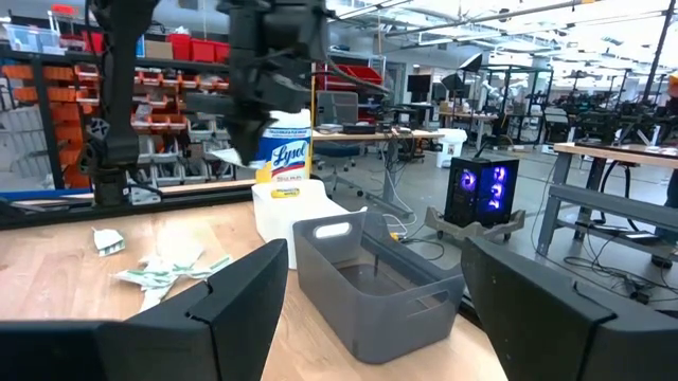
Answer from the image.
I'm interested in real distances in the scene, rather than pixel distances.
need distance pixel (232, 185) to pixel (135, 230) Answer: approx 26.7 centimetres
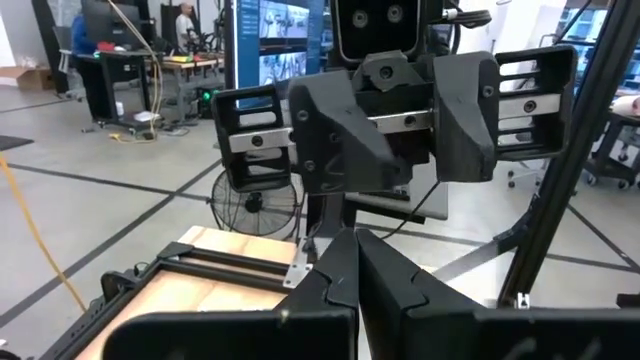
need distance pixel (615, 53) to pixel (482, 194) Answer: approx 308.8 centimetres
